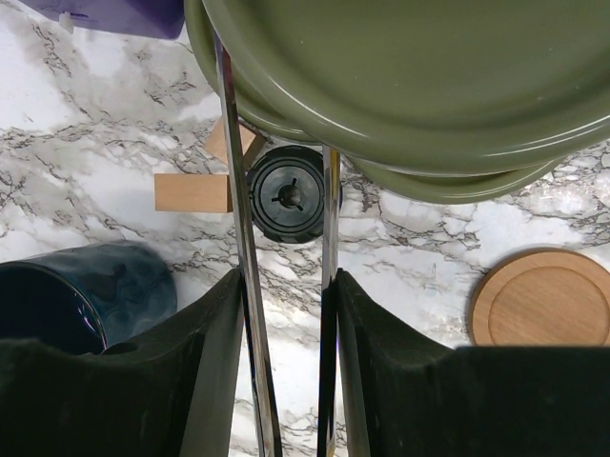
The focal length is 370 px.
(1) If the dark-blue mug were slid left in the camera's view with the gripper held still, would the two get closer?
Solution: no
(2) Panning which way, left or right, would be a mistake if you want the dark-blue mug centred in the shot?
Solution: right
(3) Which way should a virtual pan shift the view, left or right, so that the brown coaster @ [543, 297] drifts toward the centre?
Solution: right
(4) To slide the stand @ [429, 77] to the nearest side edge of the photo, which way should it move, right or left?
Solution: right
